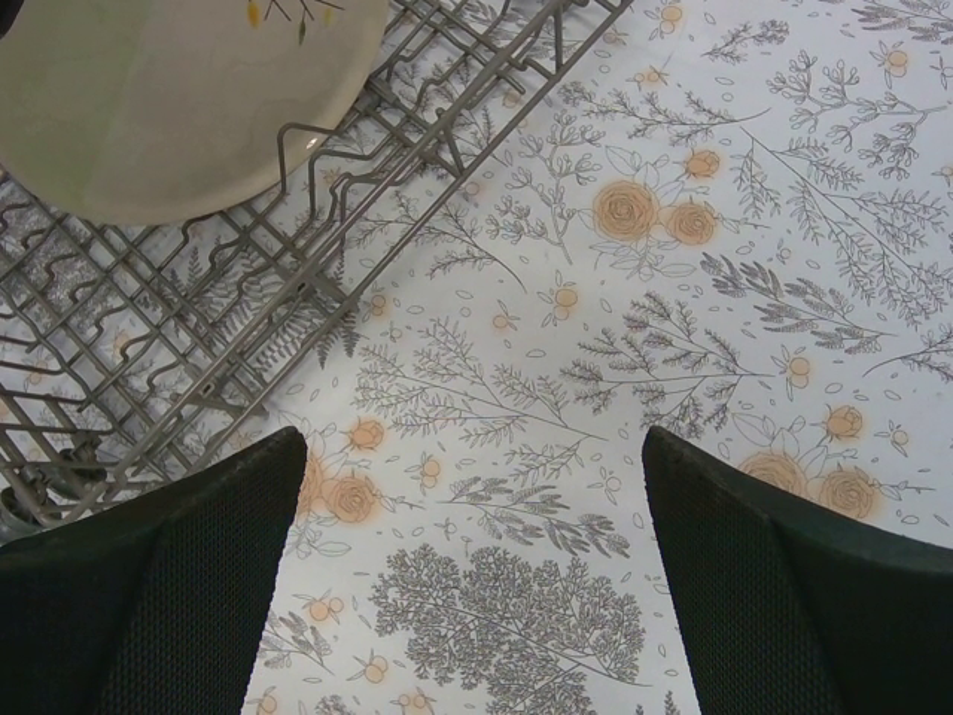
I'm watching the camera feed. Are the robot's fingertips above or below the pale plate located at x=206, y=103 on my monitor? below
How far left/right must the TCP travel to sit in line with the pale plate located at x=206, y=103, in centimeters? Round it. left by 16 cm
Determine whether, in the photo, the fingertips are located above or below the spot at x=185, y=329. below
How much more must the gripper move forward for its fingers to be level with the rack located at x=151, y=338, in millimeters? 176 mm
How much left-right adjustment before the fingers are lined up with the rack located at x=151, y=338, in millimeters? left by 214 mm
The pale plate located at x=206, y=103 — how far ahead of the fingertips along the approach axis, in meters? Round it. 0.25 m
